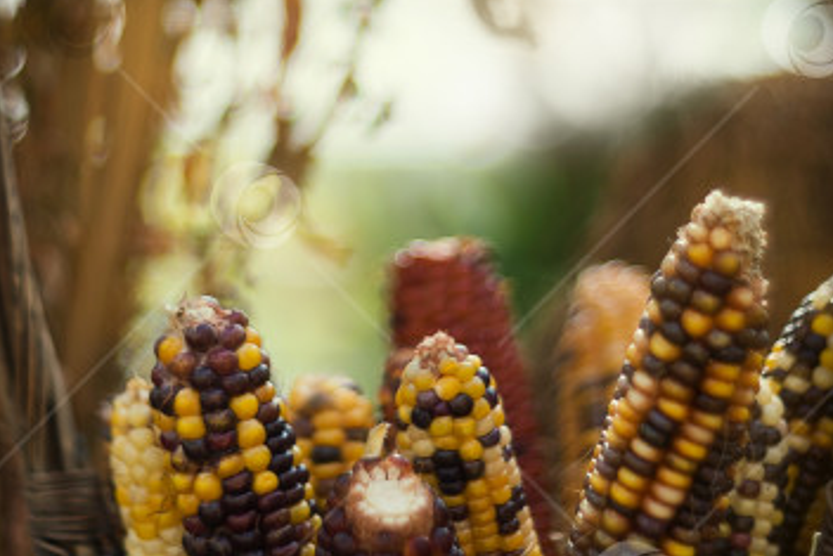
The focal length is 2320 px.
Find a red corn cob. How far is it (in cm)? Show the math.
Pixel: (481, 330)
Edge pixels: (424, 242), (552, 554)
Span in the image = sqrt((552 - 424)^2 + (554 - 242)^2) = 337 px
Actual span: about 10.7 cm
Distance = focal length * actual span / span in the image = 2320 * 10.7 / 337 = 73.7 cm
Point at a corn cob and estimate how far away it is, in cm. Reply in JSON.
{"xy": [668, 438], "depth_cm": 63.4}
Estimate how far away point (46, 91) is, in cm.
84.0
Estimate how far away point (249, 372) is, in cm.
65.3
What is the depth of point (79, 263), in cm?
83.8
